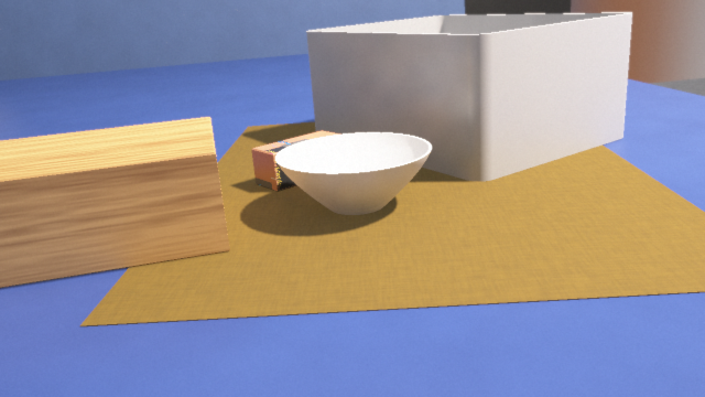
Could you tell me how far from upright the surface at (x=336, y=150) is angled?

36°

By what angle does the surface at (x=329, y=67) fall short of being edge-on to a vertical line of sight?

0°

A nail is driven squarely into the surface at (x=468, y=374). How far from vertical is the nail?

0°

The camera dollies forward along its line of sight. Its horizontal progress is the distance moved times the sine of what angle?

71°

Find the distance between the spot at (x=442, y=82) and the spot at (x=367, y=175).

0.106 metres

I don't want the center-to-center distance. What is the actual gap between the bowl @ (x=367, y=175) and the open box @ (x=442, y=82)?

0.031 metres

